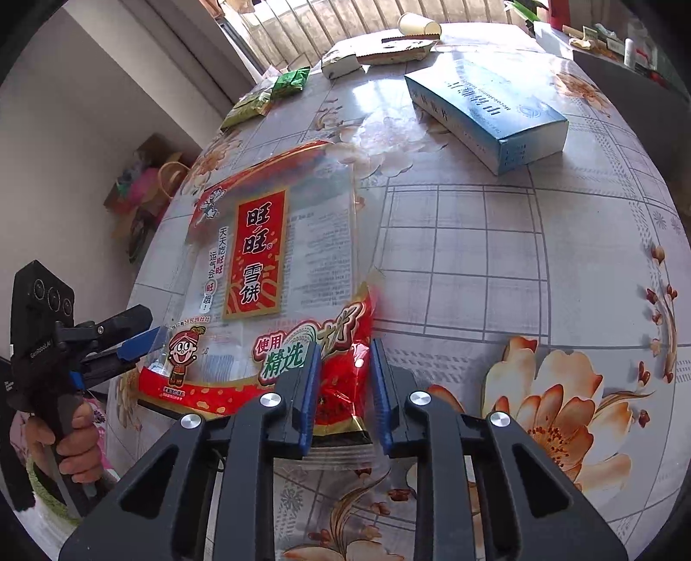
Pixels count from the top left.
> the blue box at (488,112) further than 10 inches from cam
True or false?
False
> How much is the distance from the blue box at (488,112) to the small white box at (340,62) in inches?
10.3 inches
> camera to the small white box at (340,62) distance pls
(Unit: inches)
10.6 inches
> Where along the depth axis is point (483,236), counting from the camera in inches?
5.1 inches
